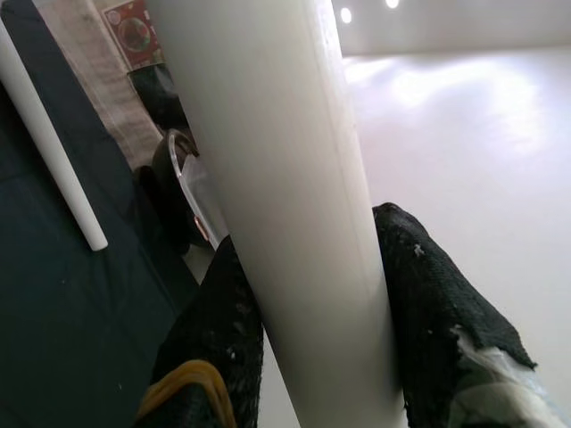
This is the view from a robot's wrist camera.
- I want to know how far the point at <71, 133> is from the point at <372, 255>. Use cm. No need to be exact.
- Roughly 92cm in a straight line.
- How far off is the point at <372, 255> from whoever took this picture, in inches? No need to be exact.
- 3in or so.
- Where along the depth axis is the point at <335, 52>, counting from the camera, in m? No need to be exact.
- 0.06m or so.
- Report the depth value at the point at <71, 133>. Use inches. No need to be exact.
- 32in from the camera.
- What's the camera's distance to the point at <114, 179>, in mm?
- It's roughly 926mm from the lens.
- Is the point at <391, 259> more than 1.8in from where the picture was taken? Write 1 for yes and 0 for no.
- 1
